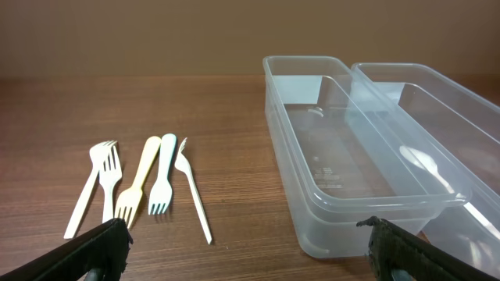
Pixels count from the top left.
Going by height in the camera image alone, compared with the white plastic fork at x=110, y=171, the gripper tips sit lower.
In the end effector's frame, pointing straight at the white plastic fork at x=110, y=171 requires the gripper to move down.
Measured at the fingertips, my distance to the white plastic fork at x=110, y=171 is 0.297 m.
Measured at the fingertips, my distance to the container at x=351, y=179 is 0.281 m.
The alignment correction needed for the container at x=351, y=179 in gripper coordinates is 0.136 m to the right and 0.123 m down.
